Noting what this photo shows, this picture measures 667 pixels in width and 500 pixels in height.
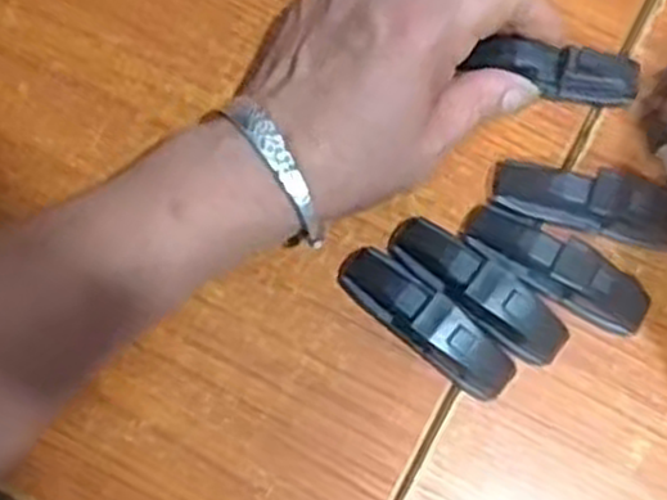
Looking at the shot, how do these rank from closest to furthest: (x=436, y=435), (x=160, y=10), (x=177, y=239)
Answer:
1. (x=177, y=239)
2. (x=436, y=435)
3. (x=160, y=10)

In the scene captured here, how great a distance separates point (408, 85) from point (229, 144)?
0.07 m

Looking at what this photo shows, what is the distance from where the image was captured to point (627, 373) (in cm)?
37.3

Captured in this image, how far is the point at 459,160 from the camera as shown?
39.3cm

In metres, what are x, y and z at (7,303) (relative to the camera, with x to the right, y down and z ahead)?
(-0.106, 0.018, 0.310)

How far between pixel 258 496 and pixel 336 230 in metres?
0.11

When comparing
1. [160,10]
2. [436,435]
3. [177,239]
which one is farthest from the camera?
[160,10]

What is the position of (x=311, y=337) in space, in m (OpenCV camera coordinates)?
(-0.009, 0.034, 0.374)

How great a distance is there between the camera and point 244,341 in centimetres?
37.4

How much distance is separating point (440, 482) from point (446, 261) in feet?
0.28

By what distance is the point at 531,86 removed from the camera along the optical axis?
383 millimetres

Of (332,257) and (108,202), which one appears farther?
(332,257)

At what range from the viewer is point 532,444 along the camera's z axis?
36.5cm

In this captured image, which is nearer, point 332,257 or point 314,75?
point 314,75

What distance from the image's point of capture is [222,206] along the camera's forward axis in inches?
12.97

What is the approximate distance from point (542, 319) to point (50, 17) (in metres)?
0.24

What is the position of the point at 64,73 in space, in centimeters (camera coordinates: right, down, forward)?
(-11.1, -7.3, 39.8)

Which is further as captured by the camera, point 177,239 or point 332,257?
point 332,257

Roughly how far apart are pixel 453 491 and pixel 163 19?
22.4 centimetres

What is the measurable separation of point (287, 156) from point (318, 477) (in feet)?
0.41

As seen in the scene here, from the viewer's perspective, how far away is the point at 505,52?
1.258ft

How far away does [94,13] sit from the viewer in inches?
16.00

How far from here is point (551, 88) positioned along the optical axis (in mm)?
392
